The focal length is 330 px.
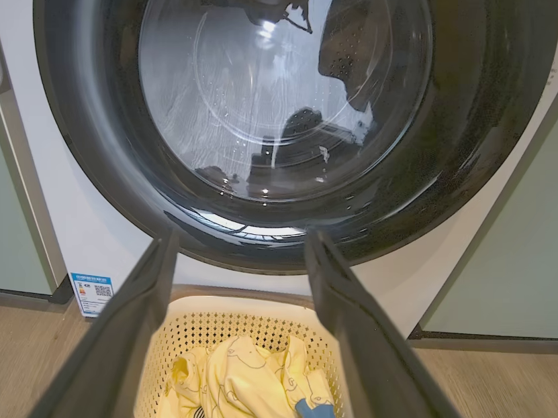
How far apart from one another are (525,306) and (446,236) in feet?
0.782

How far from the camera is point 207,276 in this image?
1.656 ft

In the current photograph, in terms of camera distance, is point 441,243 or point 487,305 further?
point 487,305

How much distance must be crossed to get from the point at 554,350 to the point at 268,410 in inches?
25.40

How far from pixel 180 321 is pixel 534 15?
1.782 ft

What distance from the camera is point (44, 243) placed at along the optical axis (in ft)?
1.544

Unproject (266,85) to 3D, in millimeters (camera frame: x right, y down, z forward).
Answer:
(-14, -135, 357)

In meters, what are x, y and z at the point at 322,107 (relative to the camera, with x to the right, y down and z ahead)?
(0.049, -0.114, 0.374)

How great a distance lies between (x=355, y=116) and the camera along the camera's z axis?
0.377 metres

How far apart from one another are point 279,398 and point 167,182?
31.0cm

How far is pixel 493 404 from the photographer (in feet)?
2.013

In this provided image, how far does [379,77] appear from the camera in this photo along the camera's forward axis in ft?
1.150

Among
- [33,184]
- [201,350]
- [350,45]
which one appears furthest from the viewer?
[201,350]

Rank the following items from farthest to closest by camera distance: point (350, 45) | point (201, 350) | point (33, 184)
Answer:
point (201, 350), point (33, 184), point (350, 45)

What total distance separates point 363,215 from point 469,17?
8.55 inches

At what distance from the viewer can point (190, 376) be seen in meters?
0.464

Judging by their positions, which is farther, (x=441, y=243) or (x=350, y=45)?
(x=441, y=243)

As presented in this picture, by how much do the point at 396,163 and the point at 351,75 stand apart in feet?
0.353

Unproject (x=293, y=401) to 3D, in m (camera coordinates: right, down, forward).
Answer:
(0.018, 0.249, 0.442)

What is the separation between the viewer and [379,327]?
2.70 inches

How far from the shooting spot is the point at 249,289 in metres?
0.528

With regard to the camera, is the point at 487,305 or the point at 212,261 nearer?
the point at 212,261

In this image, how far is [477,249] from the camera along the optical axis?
487 millimetres
